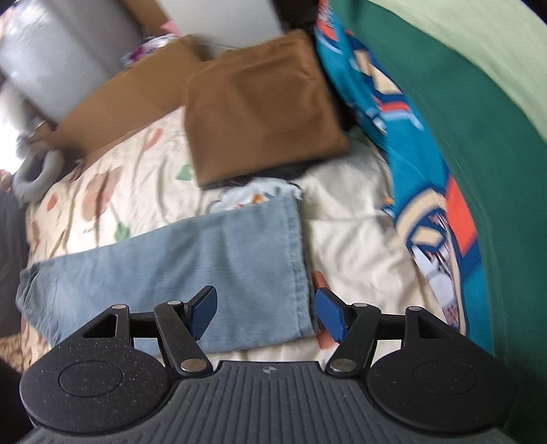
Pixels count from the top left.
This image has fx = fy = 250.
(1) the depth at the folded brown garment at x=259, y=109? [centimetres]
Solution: ~39.1 centimetres.
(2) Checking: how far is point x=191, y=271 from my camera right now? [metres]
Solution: ~0.407 metres.
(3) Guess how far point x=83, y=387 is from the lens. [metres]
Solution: ~0.038 metres.
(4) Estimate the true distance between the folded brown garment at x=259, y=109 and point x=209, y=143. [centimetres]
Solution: ~10.5 centimetres.
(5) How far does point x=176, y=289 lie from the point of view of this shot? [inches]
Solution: ~15.8 inches.
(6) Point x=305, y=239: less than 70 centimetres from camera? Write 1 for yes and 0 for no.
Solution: 1
